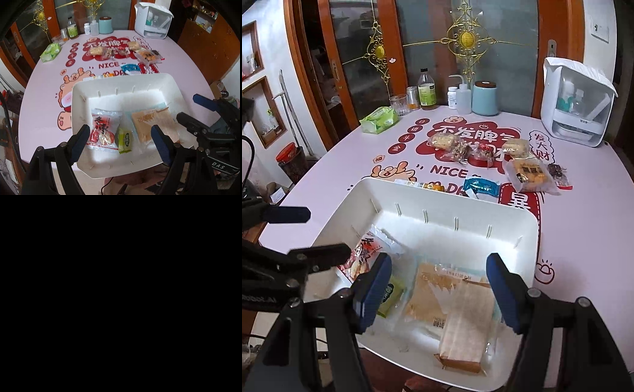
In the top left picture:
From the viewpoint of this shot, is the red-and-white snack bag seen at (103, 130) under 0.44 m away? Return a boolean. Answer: true
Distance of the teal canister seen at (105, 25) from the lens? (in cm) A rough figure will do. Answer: 48 cm
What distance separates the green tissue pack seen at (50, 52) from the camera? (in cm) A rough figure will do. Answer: 39 cm
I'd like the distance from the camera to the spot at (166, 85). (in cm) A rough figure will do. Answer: 30 cm
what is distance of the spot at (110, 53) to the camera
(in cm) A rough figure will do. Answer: 39 cm
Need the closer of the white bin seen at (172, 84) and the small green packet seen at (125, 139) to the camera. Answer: the small green packet
